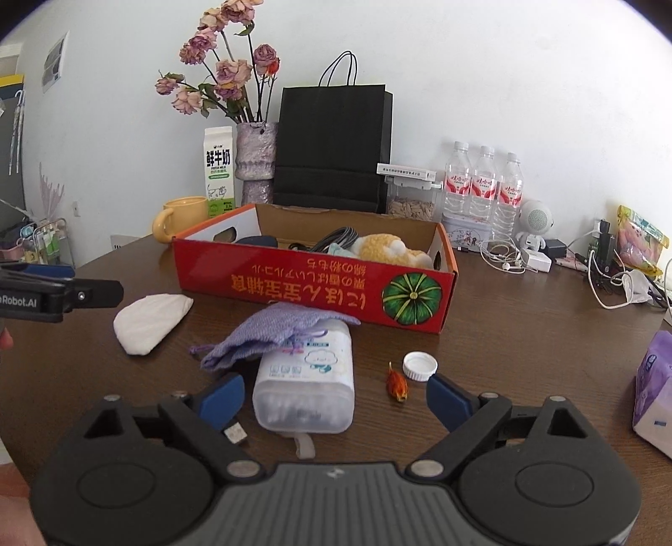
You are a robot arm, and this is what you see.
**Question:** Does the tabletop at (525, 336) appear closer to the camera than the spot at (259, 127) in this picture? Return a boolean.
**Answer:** True

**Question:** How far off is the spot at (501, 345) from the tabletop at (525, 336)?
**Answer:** Roughly 5.0 cm

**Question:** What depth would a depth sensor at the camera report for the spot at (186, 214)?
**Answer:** Roughly 52.5 cm

